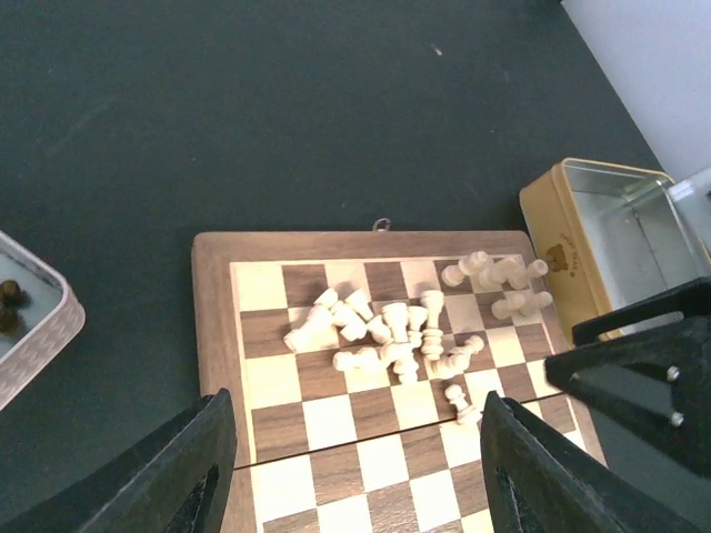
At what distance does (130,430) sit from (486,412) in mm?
225

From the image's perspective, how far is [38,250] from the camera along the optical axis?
0.852ft

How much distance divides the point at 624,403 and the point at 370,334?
15.1 cm

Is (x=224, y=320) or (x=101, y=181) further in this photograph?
(x=101, y=181)

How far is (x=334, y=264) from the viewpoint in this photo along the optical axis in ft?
1.011

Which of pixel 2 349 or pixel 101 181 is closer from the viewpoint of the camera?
pixel 2 349

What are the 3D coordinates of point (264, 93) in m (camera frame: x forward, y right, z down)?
(0.372, -0.079, -0.151)

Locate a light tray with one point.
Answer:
(33,323)

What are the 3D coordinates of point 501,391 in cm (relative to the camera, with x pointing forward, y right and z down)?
(32.2, 10.7, 9.1)

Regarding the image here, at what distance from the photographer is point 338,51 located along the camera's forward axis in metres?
0.428

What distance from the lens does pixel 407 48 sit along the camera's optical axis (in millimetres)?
474

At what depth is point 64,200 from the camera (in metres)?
0.277

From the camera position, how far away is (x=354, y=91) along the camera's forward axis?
1.364 feet

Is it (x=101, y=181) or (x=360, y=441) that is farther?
(x=101, y=181)

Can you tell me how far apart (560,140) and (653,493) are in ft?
1.253

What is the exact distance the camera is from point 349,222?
35.6cm

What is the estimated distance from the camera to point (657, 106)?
63.8cm

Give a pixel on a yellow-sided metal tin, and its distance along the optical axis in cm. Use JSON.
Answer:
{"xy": [606, 240], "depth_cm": 48.5}

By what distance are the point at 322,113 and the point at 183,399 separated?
26.3 cm
